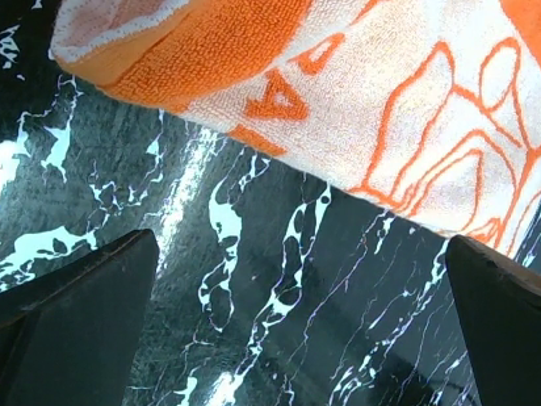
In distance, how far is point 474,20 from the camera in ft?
0.840

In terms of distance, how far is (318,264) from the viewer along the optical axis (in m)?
0.306

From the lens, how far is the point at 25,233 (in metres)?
0.197

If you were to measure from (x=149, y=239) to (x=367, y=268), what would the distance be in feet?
0.722

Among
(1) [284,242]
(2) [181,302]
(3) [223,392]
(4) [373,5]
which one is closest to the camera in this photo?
(4) [373,5]

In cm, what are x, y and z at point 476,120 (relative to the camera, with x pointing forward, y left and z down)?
(29.5, -12.3, -4.9)

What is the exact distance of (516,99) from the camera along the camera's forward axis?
0.317m

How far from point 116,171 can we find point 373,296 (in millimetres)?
216

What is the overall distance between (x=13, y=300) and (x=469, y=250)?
0.336 feet

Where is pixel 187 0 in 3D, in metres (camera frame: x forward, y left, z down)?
(0.135, 0.022, -0.054)

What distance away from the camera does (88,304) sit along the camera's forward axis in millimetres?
106

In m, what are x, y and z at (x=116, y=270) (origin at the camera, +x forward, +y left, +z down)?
(0.119, 0.035, 0.015)

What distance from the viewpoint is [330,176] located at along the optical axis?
0.768ft

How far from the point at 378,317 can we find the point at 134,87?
0.911ft

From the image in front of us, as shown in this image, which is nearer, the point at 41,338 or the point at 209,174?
the point at 41,338

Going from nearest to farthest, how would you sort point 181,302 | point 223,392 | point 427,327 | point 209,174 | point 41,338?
1. point 41,338
2. point 209,174
3. point 181,302
4. point 223,392
5. point 427,327

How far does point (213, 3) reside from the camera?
145mm

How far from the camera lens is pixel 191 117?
0.584 ft

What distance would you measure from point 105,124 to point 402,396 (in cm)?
37.4

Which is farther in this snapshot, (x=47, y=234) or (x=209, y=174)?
(x=209, y=174)

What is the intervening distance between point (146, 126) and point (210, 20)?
6.9 cm

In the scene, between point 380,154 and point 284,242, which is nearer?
point 380,154

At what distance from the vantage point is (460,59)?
0.262m
